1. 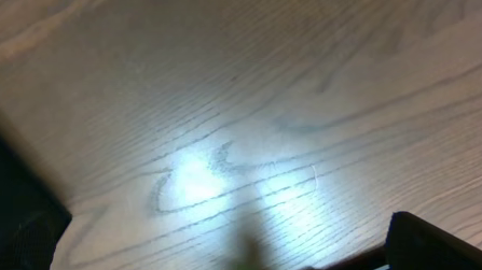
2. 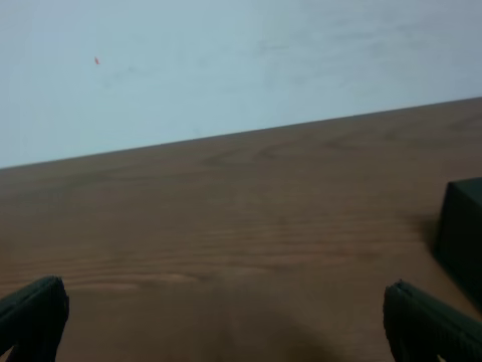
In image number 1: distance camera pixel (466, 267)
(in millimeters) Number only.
71

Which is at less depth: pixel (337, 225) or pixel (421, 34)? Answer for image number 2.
pixel (337, 225)

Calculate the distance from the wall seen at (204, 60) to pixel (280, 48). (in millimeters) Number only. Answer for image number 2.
128

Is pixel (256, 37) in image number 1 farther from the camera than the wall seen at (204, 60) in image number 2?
No.

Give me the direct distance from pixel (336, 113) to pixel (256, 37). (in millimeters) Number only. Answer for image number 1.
111

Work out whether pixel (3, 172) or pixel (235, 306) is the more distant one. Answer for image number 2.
pixel (3, 172)

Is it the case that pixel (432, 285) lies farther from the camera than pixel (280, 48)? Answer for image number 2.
No.

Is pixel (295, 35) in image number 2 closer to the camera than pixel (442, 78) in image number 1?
No.

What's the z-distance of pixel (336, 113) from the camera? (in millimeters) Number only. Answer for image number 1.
357

